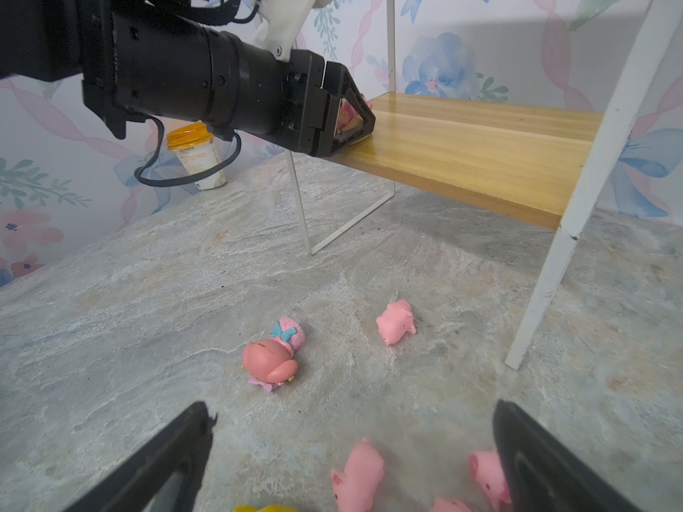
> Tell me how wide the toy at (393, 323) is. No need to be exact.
The toy at (393, 323): about 4 centimetres.
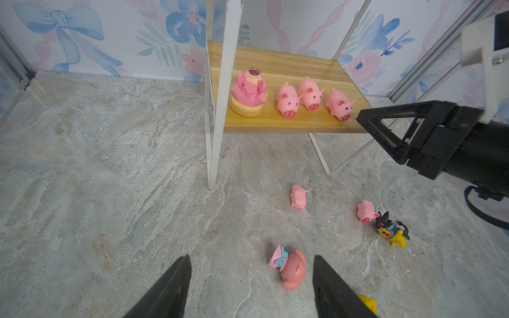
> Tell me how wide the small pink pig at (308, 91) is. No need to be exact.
The small pink pig at (308, 91): about 4 centimetres.
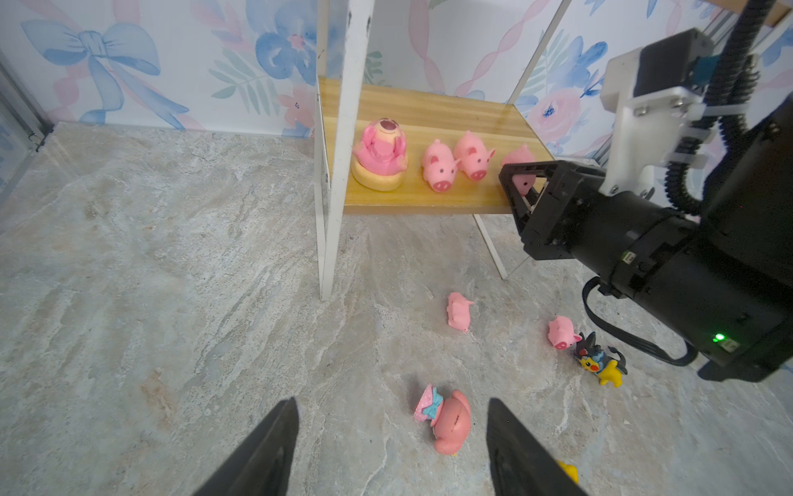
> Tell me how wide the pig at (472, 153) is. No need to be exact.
The pig at (472, 153): about 4 centimetres.
